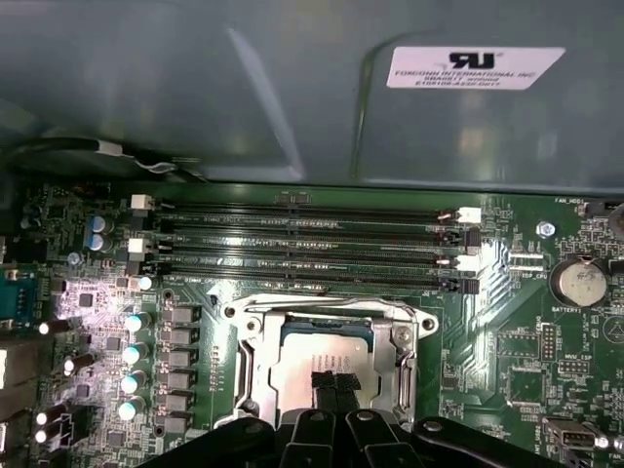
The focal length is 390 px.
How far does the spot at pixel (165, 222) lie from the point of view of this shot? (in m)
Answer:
0.19 metres
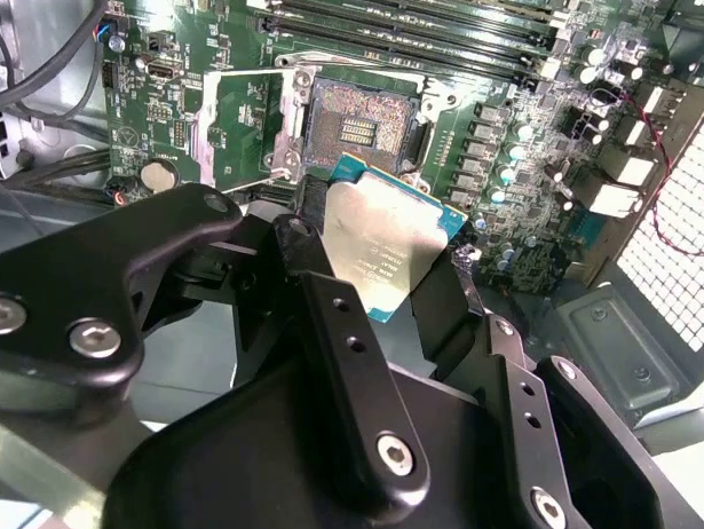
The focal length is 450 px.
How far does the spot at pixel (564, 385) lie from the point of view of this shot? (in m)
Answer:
0.11 metres
